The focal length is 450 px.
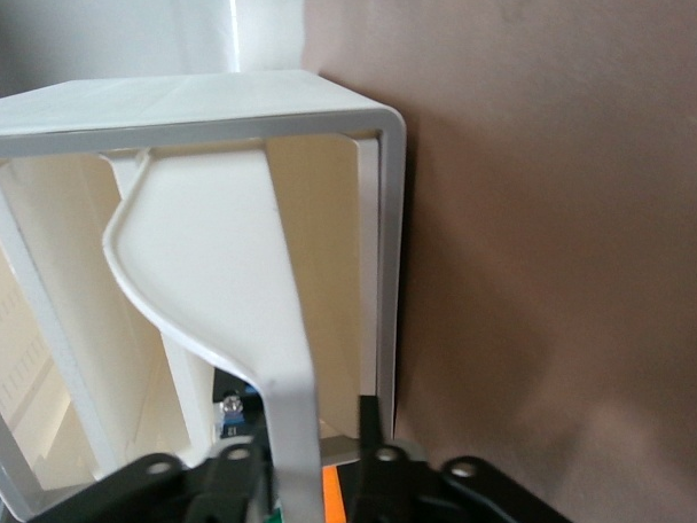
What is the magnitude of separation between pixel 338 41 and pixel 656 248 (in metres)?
0.391

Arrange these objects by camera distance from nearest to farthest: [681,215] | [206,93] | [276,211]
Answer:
1. [681,215]
2. [276,211]
3. [206,93]

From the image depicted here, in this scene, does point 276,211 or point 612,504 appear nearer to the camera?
point 612,504

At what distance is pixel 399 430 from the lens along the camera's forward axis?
13.73 inches

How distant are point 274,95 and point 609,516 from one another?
29.5 centimetres

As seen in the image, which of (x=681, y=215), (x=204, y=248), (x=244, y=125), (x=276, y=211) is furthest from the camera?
(x=244, y=125)

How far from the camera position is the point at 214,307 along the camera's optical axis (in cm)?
12.8

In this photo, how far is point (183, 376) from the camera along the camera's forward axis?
280 mm

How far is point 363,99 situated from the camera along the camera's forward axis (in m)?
0.280

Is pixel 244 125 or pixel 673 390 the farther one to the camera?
pixel 244 125

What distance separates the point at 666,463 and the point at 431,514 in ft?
0.201

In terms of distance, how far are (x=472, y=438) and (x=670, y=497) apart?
115 millimetres

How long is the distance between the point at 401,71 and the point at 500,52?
11.3 centimetres

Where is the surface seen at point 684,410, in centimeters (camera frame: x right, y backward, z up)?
(8.0, -10.4, -3.5)

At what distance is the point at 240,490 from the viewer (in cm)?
10.3

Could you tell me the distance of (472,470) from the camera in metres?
0.109

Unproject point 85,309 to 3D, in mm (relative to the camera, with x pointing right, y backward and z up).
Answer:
(-182, -305, -33)

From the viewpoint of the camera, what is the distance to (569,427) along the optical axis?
14.6cm

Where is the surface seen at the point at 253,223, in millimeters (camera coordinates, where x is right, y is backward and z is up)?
(-37, -175, 15)

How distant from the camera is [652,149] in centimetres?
10.7

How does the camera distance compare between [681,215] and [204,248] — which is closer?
[681,215]

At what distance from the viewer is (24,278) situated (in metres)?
0.247

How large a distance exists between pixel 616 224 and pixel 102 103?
0.322 m
